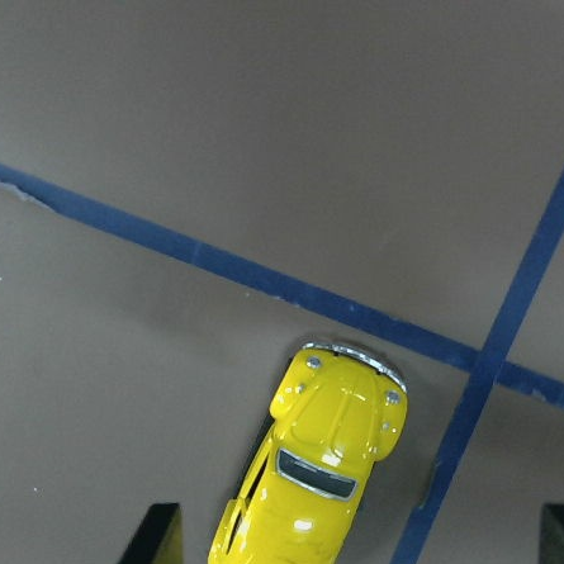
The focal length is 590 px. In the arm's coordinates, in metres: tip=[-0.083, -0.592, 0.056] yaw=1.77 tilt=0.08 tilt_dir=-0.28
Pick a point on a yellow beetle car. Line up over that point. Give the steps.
Yellow beetle car: pixel (337, 408)
Spot straight below the gripper: (352, 461)
Offset right in the picture ≈ -0.006 m
Offset up in the picture ≈ 0.016 m
Picture right, in the arm's axes = (cos(yaw), sin(yaw)) = (cos(1.77), sin(1.77)) = (-0.198, 0.980)
Picture up, in the arm's axes = (-sin(yaw), cos(yaw)) = (-0.980, -0.198)
Move = offset right × picture right + offset up × picture up = -0.006 × (-0.198, 0.980) + 0.016 × (-0.980, -0.198) = (-0.014, -0.009) m
Goal = tip + move = (-0.083, -0.592) + (-0.014, -0.009) = (-0.097, -0.601) m
Length of the move = √((-0.014)² + (-0.009)²) = 0.017 m
Already lined up (within 0.02 m)? 0.017 < 0.02, so yes
